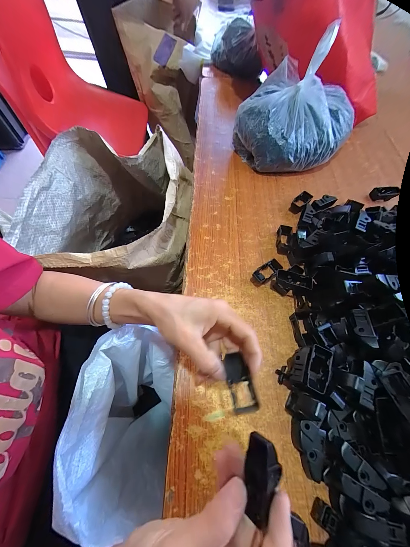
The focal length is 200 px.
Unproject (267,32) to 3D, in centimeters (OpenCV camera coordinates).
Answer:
(12.8, -49.2, 40.9)

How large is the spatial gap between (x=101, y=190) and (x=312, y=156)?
0.471m

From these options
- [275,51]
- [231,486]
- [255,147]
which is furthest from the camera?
[275,51]

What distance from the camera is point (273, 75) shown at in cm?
42.3

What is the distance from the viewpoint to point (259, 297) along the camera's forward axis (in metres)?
0.310

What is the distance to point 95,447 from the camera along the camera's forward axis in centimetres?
26.1

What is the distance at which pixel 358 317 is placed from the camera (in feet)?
0.805

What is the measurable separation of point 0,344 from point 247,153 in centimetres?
49.6

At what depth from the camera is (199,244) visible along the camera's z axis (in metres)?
0.342

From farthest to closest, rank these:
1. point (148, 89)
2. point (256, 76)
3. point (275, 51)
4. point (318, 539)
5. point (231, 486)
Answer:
1. point (148, 89)
2. point (256, 76)
3. point (275, 51)
4. point (318, 539)
5. point (231, 486)

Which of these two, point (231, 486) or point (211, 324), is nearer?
point (231, 486)

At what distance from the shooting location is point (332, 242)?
11.51 inches

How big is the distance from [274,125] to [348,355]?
15.84 inches

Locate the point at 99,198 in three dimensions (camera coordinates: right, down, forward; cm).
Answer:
(-25.3, -18.0, 48.3)

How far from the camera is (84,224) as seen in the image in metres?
0.472

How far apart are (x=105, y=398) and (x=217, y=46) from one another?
0.923 metres

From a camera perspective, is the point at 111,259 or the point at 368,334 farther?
the point at 111,259

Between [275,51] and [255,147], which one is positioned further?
[275,51]

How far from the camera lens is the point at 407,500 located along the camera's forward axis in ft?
0.597

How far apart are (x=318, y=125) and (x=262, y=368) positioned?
1.474 feet

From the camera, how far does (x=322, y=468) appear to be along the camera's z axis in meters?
0.209

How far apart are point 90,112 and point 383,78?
1110 mm

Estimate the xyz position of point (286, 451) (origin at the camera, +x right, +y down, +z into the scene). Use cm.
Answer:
(9.2, 20.1, 22.7)
